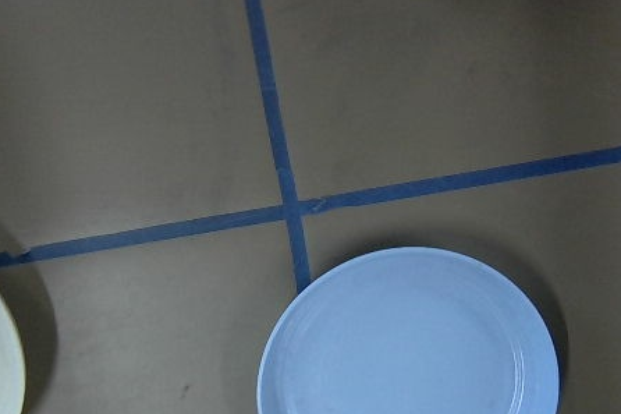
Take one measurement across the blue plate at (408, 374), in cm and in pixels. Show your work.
True span: about 20.0 cm
Edges: (258, 389), (557, 389)
Apparent span = 557 - 258 = 299 px
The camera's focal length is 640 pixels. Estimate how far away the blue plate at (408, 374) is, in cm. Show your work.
Distance from the camera = focal length * true span / apparent span = 640 * 20.0 / 299 = 42.8 cm
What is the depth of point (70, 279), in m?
0.431
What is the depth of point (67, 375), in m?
0.448
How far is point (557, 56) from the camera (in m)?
0.396
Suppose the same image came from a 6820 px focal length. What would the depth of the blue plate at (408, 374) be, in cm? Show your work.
Distance from the camera = focal length * true span / apparent span = 6820 * 20.0 / 299 = 456.2 cm
